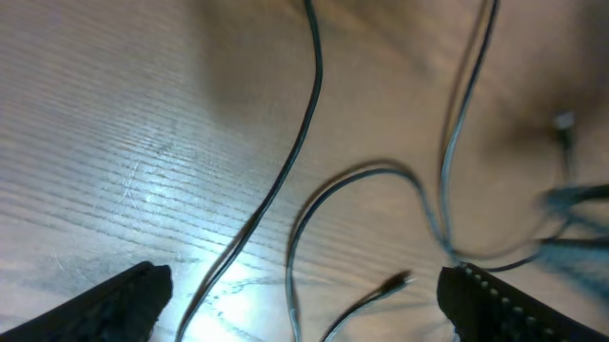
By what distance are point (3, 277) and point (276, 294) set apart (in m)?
0.185

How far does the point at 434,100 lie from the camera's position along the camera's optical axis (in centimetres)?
23.7

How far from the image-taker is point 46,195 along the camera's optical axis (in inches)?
7.63

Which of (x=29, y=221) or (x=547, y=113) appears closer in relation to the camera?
(x=29, y=221)

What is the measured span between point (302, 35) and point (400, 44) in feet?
0.233

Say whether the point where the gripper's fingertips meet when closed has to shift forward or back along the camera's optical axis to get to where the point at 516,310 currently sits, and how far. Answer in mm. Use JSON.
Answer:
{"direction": "back", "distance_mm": 27}

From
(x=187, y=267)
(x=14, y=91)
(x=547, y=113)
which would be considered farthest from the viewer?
(x=547, y=113)

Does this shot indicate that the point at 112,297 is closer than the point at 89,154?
Yes

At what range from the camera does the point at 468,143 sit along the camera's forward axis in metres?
0.254

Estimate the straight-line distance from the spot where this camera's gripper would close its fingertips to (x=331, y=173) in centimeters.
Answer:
14.3

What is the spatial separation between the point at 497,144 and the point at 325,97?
15.8 centimetres

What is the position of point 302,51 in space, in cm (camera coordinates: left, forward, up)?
(0.3, 20.5, 8.0)

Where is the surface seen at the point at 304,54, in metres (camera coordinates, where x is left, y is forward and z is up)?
(0.002, 0.205, 0.078)

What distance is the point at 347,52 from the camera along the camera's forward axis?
0.211 metres

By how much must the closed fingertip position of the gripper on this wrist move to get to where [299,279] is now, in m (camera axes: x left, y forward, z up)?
(0.006, 0.159, -0.055)

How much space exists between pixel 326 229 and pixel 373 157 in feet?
0.222

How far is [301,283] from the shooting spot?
10.05 inches

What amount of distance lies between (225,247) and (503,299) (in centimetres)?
19.3

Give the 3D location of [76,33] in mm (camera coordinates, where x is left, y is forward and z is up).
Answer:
(131, 174, 79)

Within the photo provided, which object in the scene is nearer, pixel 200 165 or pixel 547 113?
pixel 200 165

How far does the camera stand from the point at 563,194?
217mm

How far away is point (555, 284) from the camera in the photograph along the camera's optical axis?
0.330 meters

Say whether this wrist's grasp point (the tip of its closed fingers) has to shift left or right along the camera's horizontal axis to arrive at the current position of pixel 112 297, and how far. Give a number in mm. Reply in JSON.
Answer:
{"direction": "left", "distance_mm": 46}

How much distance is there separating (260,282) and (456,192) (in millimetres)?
181

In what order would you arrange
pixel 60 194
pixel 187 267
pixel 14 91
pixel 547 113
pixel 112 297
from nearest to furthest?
pixel 112 297 < pixel 14 91 < pixel 60 194 < pixel 187 267 < pixel 547 113

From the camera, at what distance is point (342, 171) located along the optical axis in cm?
23.5

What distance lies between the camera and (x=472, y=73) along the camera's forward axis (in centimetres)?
23.7
